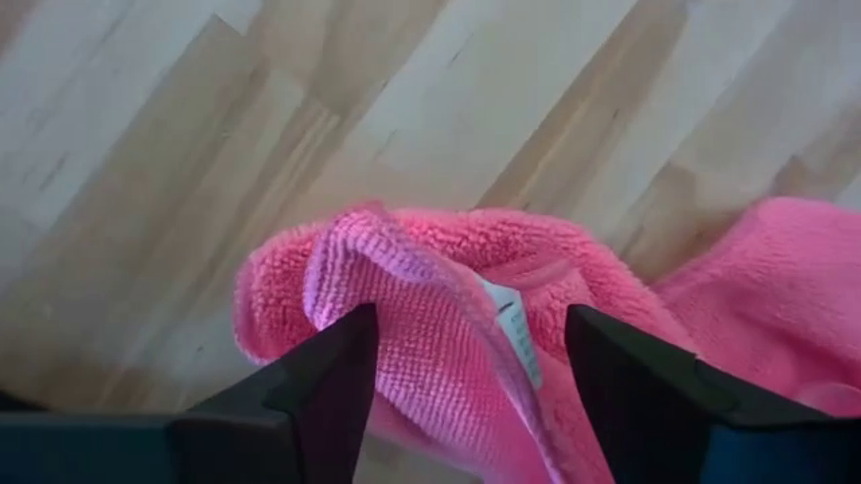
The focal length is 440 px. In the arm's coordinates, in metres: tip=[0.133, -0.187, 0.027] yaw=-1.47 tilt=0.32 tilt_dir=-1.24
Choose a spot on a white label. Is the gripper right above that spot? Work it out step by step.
White label: at (506, 296)
Going straight down, the gripper lands at: (474, 321)
Error right in the image ≈ 0.008 m
Error up in the image ≈ 0.007 m
Image right, in the arm's axes = (cos(yaw), sin(yaw)) = (cos(-1.47), sin(-1.47)) = (0.101, -0.995)
Image up, in the arm's axes = (-sin(yaw), cos(yaw)) = (0.995, 0.101)
Move = error right × image right + error up × image up = 0.008 × (0.101, -0.995) + 0.007 × (0.995, 0.101) = (0.008, -0.007) m
New position = tip + move = (0.133, -0.187) + (0.008, -0.007) = (0.141, -0.194) m
Length of the move = √(0.008² + (-0.007)²) = 0.011 m
Lined up (within 0.02 m)? 0.011 < 0.02, so yes
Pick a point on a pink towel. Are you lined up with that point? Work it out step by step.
Pink towel: at (758, 311)
Going straight down, the gripper lands at: (474, 321)
Error right in the image ≈ 0.110 m
Error up in the image ≈ -0.015 m (measured parallel to the ground, though from here the point appears above the landing spot)
Image right, in the arm's axes = (cos(yaw), sin(yaw)) = (cos(-1.47), sin(-1.47)) = (0.101, -0.995)
Image up, in the arm's axes = (-sin(yaw), cos(yaw)) = (0.995, 0.101)
Move = error right × image right + error up × image up = 0.110 × (0.101, -0.995) + (-0.015) × (0.995, 0.101) = (-0.004, -0.111) m
New position = tip + move = (0.133, -0.187) + (-0.004, -0.111) = (0.129, -0.298) m
Length of the move = √((-0.004)² + (-0.111)²) = 0.111 m
Lined up (within 0.02 m)? 0.111 ≥ 0.02, so no
